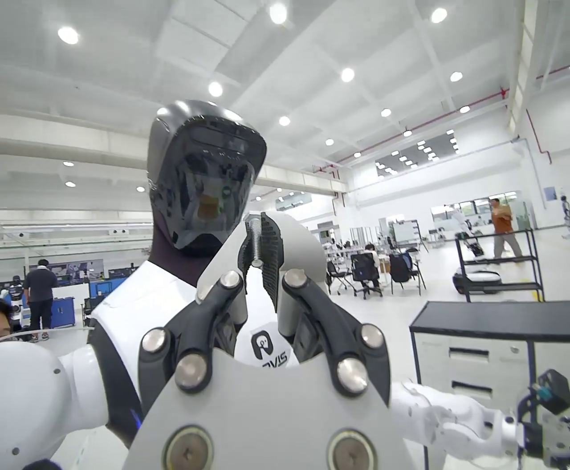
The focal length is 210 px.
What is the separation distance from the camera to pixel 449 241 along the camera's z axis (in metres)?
5.709

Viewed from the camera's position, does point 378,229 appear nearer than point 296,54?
No

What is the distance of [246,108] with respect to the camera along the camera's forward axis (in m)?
4.688

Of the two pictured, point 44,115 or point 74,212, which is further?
point 74,212

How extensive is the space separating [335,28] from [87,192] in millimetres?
6698

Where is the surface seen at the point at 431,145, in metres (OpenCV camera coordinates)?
(5.027, -2.553, 6.415)

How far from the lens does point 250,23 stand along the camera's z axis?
10.353ft

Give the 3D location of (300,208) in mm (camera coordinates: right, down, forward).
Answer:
(907, -602, 7278)

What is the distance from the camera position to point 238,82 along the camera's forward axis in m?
4.123

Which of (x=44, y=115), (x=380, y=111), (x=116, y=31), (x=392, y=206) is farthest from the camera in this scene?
(x=392, y=206)

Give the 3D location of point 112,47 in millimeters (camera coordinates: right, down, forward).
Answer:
(-2395, -2694, 3037)

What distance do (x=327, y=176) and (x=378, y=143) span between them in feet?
6.513

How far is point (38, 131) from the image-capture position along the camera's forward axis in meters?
3.416

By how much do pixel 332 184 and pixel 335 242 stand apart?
2214 millimetres

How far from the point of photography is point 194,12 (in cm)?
288.1

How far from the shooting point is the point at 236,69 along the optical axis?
3.882 meters

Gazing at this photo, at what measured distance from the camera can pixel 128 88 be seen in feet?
12.223

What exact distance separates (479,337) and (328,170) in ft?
25.523

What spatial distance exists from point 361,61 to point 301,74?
3.784ft

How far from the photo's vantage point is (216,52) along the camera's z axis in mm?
3491

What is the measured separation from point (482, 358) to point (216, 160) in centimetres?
99.8

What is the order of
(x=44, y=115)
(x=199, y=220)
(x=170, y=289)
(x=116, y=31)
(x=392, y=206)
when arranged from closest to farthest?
(x=170, y=289) < (x=199, y=220) < (x=116, y=31) < (x=44, y=115) < (x=392, y=206)
